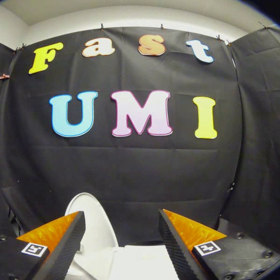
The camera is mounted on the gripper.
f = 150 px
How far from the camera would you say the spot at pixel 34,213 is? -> 883 mm.
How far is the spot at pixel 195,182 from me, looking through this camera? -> 927 mm.
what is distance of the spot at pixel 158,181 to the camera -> 915 mm.
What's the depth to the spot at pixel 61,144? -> 864 mm.
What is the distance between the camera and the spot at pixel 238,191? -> 918 mm.
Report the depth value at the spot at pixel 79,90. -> 850 mm.
